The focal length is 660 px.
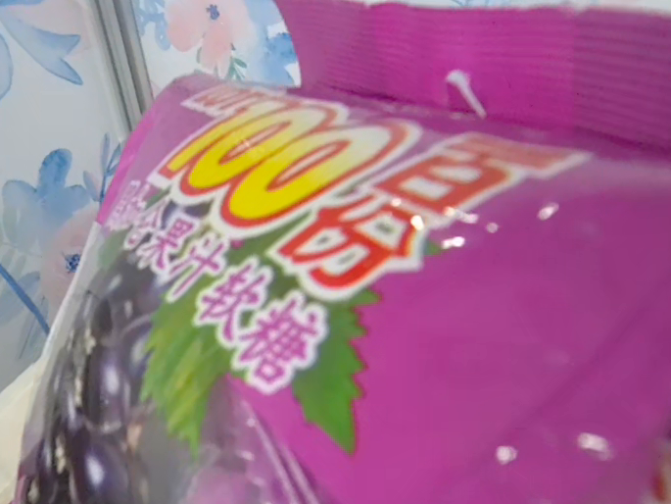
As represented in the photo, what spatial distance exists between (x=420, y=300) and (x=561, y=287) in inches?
0.62

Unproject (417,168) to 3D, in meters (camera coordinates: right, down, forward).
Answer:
(0.011, -0.011, 0.100)

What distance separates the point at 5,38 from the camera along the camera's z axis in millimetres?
638

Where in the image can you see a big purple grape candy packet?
(491, 319)

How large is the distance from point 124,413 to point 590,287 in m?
0.066

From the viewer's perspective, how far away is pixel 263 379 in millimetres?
86

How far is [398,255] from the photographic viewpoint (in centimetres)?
9.0

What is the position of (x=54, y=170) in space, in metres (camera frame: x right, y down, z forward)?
(-0.329, -0.087, 0.732)

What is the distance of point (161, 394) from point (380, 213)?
0.132 feet

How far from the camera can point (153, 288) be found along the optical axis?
0.106 m

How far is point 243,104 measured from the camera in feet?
0.451

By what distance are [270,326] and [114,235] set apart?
1.98 inches

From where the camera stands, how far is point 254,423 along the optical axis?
0.084m

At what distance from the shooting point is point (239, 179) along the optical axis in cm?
11.7

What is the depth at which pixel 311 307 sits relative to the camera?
0.090 metres
